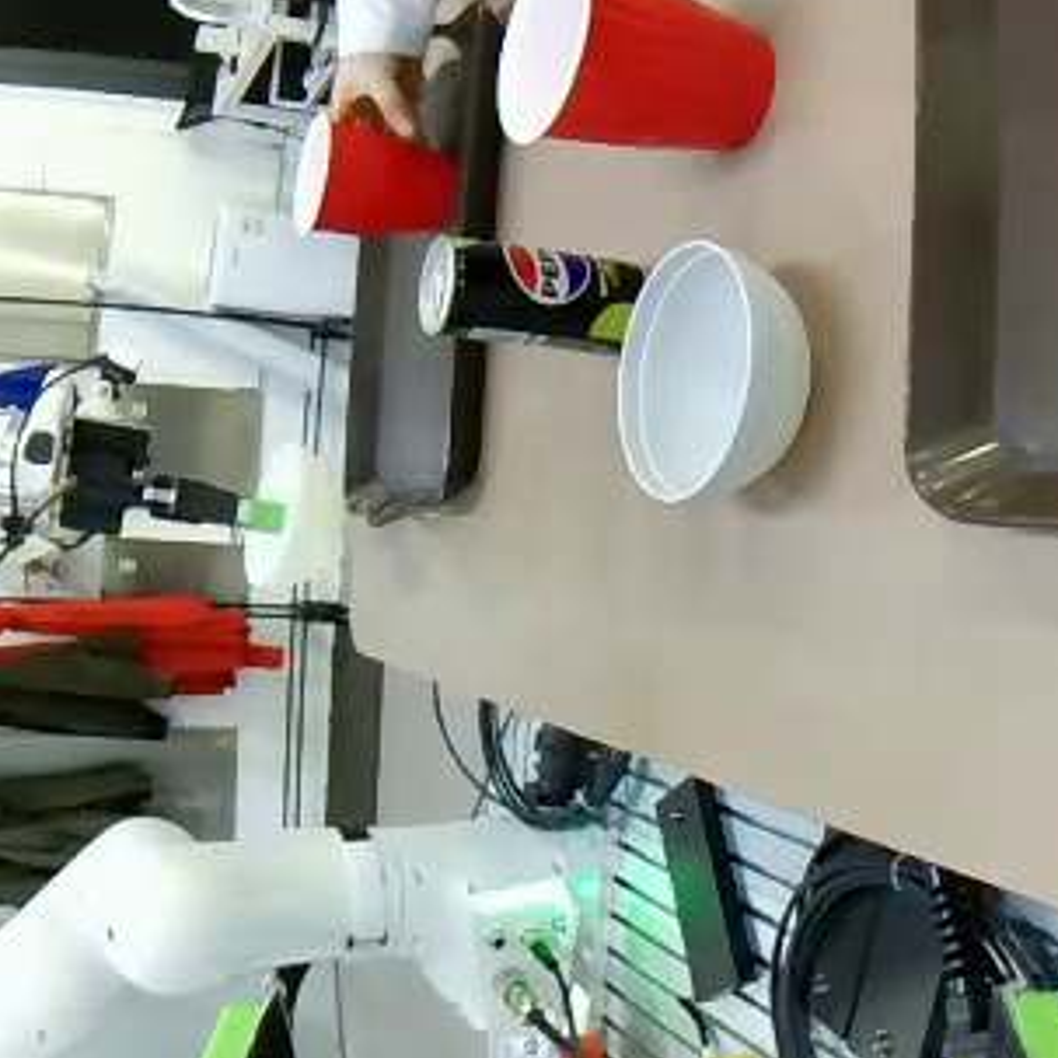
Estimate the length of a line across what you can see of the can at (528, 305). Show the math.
Real span ≈ 5.0 cm
Edges: (524, 345), (535, 248)
Apparent span = √((535 − 524)² + (345 − 248)²) = 98 px
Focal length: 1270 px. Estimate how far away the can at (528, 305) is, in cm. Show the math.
Depth = focal length × real span ÷ apparent span = 1270 × 5.0 ÷ 98 = 64.8 cm
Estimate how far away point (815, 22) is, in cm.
51.9
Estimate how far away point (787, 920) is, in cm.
73.7
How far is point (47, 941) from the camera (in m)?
0.885
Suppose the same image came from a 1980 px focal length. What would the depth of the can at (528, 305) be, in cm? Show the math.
Depth = focal length × real span ÷ apparent span = 1980 × 5.0 ÷ 98 = 101.0 cm
